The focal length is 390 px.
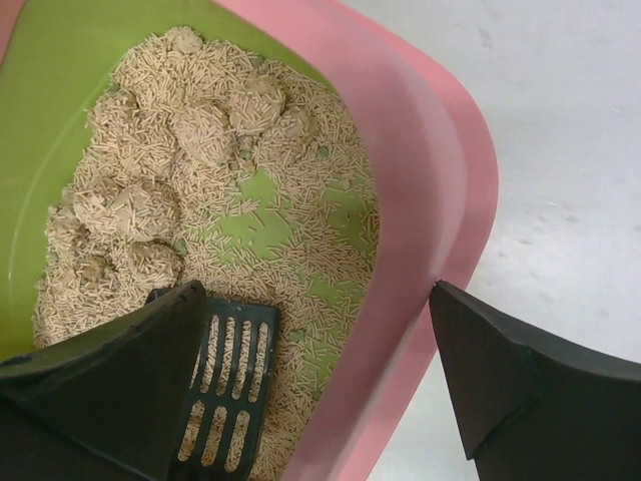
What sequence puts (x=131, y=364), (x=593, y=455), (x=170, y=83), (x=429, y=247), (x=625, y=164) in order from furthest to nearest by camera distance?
1. (x=170, y=83)
2. (x=625, y=164)
3. (x=429, y=247)
4. (x=131, y=364)
5. (x=593, y=455)

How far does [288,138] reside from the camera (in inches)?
9.20

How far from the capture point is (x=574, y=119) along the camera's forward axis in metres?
0.218

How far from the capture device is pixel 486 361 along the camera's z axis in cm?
9.9

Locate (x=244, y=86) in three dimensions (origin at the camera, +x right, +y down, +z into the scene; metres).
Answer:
(-0.046, -0.093, 0.232)

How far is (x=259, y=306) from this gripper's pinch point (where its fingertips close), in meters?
0.099

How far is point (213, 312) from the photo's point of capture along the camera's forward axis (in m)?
0.244

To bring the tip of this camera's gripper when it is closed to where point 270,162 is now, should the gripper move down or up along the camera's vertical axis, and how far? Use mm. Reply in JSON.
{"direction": "up", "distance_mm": 67}

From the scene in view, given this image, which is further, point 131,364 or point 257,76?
point 257,76

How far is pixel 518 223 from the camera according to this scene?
0.229 meters

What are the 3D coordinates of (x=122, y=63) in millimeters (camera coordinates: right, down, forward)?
(-132, -119, 255)

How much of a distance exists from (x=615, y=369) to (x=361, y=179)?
0.558 feet

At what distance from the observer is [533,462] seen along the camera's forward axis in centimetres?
7.9

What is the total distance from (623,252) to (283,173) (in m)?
0.200

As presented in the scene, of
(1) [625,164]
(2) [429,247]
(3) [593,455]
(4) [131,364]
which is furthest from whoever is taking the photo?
(1) [625,164]

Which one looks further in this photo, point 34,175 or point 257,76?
point 34,175

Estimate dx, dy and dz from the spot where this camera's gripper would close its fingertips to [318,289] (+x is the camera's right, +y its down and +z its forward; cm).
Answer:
(0.0, 1.0, 8.6)

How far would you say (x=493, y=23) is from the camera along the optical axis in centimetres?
22.4

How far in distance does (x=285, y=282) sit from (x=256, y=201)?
53mm

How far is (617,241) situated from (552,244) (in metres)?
0.033

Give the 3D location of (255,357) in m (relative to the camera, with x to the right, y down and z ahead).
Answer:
(-0.041, 0.071, 0.242)

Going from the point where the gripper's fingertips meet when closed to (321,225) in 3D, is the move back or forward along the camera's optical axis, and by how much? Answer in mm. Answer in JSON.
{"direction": "forward", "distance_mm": 84}

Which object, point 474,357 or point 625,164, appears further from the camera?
point 625,164

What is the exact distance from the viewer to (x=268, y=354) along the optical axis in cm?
23.9

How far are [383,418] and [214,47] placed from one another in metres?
0.229

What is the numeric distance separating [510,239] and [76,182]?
0.288 meters

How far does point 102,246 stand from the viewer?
0.264 m
